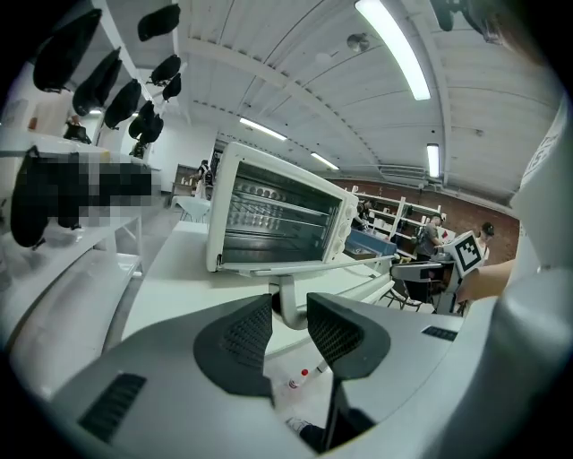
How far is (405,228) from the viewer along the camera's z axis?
300.0 cm

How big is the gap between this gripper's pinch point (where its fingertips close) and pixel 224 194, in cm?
20.6

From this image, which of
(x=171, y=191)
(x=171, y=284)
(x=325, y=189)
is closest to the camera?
(x=171, y=284)

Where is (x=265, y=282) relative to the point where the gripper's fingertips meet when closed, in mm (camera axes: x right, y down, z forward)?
(-60, 77, 195)

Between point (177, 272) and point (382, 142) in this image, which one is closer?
point (177, 272)

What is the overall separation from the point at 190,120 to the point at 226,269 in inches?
197.22

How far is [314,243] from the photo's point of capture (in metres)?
0.449

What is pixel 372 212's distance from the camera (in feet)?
12.608

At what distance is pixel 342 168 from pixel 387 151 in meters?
1.976

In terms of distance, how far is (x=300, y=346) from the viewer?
0.562 feet

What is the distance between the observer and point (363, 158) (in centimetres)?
356.6

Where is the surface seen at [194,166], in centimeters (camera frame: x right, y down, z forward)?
(-304.0, -201.7, 370.1)

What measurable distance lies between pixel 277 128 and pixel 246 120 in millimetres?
1207

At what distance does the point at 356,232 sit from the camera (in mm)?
2461

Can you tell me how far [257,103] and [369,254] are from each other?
3580 millimetres

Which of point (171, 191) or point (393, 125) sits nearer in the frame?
point (393, 125)

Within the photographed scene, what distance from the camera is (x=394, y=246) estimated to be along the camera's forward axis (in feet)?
6.976

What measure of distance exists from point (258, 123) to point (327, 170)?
130.82 inches

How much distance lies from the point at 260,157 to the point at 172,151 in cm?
504.7

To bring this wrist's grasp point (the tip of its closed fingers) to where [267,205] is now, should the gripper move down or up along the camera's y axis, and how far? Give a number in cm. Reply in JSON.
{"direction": "up", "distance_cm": 10.6}

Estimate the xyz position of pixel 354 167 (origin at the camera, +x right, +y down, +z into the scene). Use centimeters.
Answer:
(232.1, -209.3, 416.1)

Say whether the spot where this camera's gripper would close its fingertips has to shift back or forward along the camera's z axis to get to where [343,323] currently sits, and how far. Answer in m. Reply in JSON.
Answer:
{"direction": "back", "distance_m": 0.045}

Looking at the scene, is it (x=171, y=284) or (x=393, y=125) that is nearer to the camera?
(x=171, y=284)

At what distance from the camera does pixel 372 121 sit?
1954 millimetres

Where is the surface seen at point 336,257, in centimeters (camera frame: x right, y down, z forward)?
(17.4, 10.8, 46.4)

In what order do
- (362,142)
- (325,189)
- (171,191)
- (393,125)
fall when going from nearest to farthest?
(325,189) → (393,125) → (362,142) → (171,191)

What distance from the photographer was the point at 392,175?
128.80 inches
